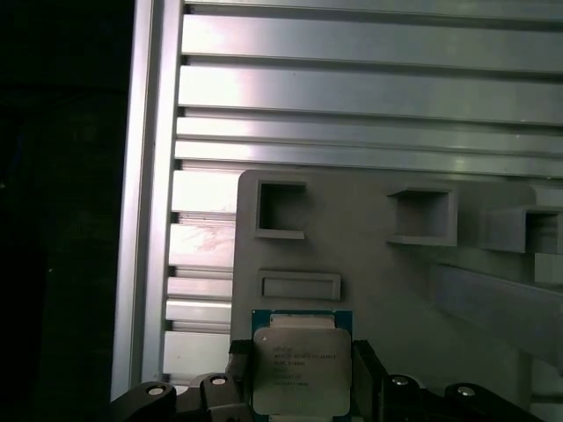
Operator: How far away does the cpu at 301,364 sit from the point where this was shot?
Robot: 149 millimetres
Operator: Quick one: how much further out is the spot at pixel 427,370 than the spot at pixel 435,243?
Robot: 37 millimetres
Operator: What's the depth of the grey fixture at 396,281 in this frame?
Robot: 250 millimetres
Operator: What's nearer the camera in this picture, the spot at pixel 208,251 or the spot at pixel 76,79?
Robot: the spot at pixel 208,251
